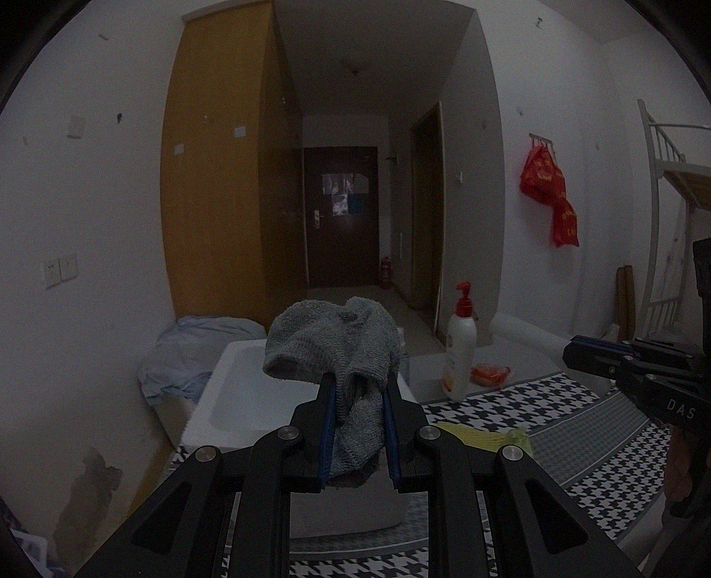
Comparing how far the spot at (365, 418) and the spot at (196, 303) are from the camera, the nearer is the spot at (365, 418).
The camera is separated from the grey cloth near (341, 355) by 0.12m.
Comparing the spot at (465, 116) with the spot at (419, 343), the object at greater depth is the spot at (419, 343).
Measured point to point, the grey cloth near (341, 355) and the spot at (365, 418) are 0.03m apart.
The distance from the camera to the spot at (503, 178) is 1.20m.
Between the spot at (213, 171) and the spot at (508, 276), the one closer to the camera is the spot at (213, 171).
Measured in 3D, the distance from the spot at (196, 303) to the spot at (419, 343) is 1.73m.
